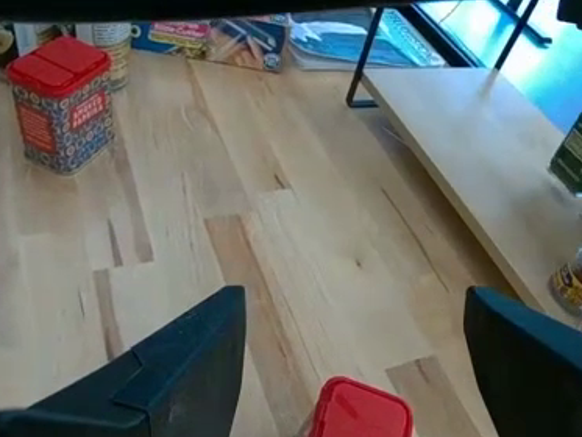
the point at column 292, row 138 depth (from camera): 50 cm
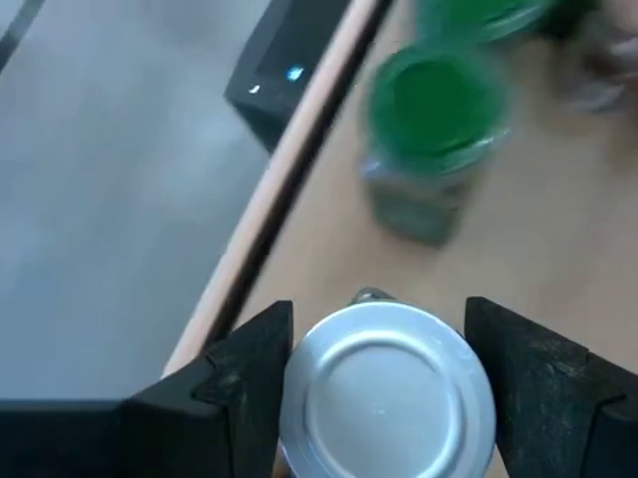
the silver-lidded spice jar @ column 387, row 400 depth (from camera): 9 cm
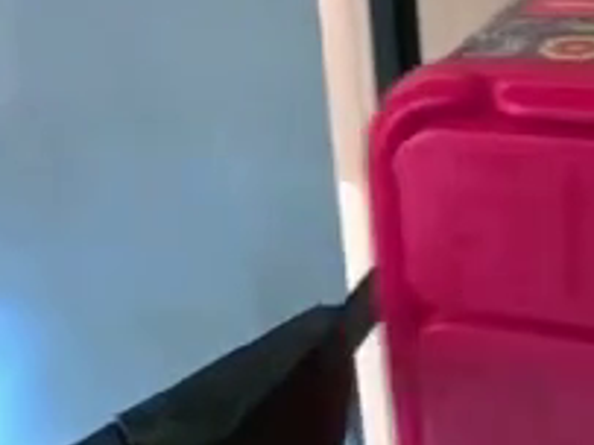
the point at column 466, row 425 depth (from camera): 10 cm
